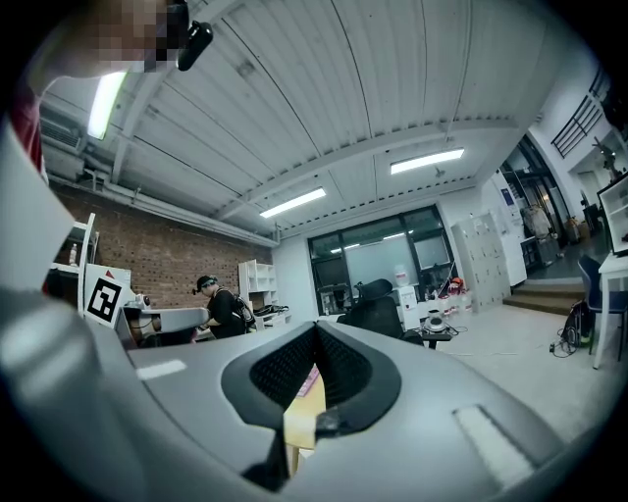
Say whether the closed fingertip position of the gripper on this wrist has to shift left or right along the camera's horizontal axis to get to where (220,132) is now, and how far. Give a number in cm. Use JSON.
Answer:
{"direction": "left", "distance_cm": 103.9}

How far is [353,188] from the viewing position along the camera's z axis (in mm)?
2700

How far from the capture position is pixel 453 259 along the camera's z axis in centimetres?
263.7

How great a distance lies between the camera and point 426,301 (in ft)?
8.611

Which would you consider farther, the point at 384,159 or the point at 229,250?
the point at 229,250

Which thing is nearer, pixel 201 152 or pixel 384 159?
pixel 201 152

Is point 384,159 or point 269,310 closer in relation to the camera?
point 384,159

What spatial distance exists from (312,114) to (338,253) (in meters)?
3.105

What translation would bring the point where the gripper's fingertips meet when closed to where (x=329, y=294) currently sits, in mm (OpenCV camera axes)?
(339, 1163, 3654)

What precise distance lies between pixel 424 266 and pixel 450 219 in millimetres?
1229

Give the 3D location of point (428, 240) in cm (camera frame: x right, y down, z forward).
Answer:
(263.5, -18.0, 299.9)

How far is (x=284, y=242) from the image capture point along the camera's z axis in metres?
4.173

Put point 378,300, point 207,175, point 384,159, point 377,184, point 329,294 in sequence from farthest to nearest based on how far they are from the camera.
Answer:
point 329,294, point 377,184, point 384,159, point 207,175, point 378,300

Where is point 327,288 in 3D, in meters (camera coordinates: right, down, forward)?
(0.282, 1.068, 3.804)

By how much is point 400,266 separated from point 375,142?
7.287ft

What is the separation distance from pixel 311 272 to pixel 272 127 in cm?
321.4

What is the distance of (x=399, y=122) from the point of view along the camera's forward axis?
1.327 metres

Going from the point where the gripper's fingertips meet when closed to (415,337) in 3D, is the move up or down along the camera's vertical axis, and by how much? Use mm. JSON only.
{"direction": "down", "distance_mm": 621}

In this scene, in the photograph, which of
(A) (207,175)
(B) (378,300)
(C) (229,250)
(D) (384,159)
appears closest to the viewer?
(B) (378,300)

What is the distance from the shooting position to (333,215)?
363.5cm

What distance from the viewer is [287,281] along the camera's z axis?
389.1cm

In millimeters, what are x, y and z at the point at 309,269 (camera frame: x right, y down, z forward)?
(-182, 545, 3819)

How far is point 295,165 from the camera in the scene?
1.934 meters

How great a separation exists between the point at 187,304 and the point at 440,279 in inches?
196.45

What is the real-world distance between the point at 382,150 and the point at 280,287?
3783 mm

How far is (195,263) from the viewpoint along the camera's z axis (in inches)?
86.11

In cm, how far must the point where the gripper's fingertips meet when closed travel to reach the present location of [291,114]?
182.3
